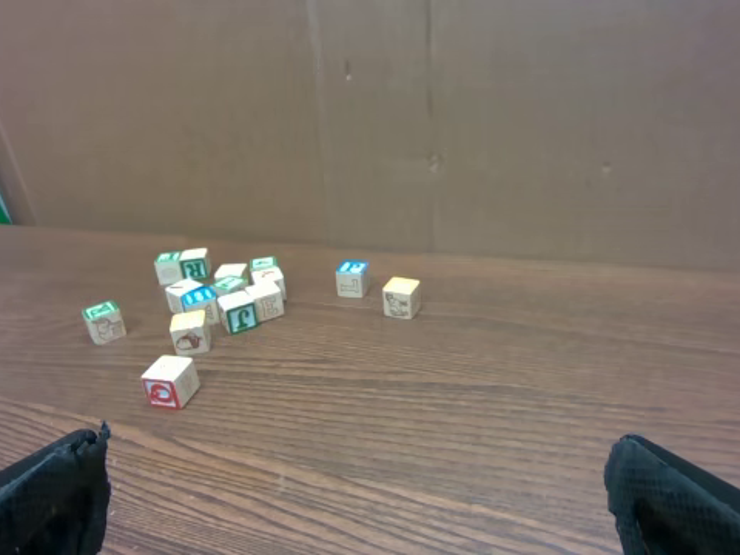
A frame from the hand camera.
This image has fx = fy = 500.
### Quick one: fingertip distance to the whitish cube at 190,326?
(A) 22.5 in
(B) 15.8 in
(B)

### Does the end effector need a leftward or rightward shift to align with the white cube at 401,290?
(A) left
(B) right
(B)

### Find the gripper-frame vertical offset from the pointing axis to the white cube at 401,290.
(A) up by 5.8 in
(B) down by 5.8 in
(B)

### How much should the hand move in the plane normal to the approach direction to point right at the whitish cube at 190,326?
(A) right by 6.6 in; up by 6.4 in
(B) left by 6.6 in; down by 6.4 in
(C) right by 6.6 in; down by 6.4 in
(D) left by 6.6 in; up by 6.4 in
(B)

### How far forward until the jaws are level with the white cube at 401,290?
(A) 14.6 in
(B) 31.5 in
(A)

